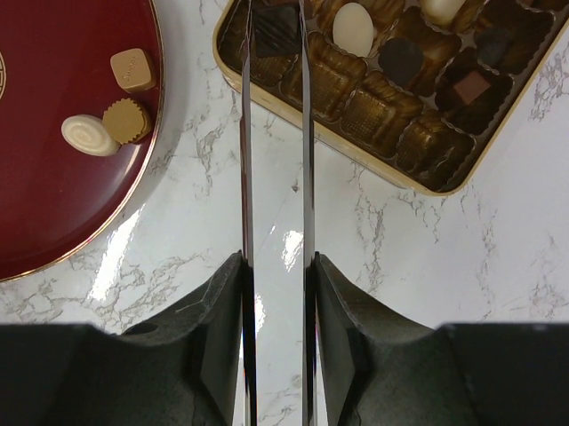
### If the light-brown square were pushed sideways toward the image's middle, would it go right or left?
Right.

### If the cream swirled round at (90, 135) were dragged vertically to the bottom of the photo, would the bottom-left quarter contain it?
Yes.

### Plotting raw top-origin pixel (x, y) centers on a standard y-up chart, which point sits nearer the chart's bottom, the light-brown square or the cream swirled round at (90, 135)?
The light-brown square.

